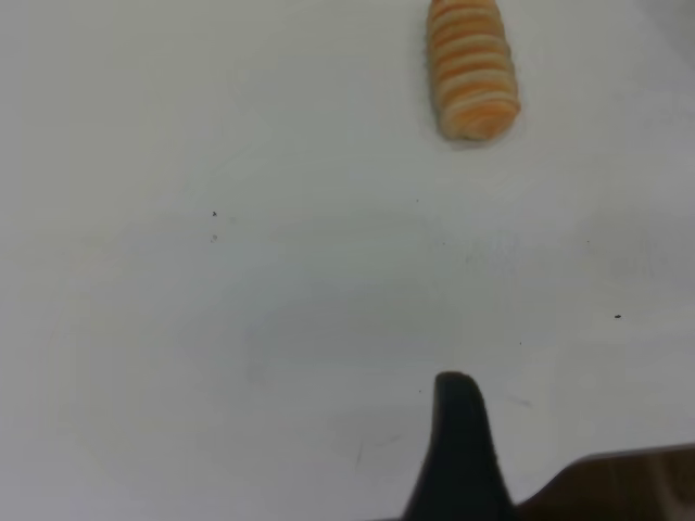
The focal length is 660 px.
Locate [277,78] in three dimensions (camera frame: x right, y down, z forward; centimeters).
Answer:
(-6.5, -16.0, 56.2)

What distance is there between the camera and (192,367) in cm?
45.0

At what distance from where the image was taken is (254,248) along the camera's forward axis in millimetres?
490

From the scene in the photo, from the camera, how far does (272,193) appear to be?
511 mm

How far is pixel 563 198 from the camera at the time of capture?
1.635 ft

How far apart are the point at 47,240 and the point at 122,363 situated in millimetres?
121

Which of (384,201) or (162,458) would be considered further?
(384,201)

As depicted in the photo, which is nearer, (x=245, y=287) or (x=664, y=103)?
(x=245, y=287)

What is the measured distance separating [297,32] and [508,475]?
40.5 centimetres

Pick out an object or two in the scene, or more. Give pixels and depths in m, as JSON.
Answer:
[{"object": "bread", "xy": [471, 67], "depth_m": 0.506}]

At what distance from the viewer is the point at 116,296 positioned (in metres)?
0.476

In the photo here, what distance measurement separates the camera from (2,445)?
0.432 m

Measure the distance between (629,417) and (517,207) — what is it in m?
0.166

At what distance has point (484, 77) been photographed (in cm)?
50.1

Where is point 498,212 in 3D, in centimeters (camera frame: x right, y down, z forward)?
(10.7, -4.2, 49.5)

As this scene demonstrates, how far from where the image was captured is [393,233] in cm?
49.0

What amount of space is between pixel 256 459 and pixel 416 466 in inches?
3.94

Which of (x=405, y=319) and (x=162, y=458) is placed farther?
(x=405, y=319)
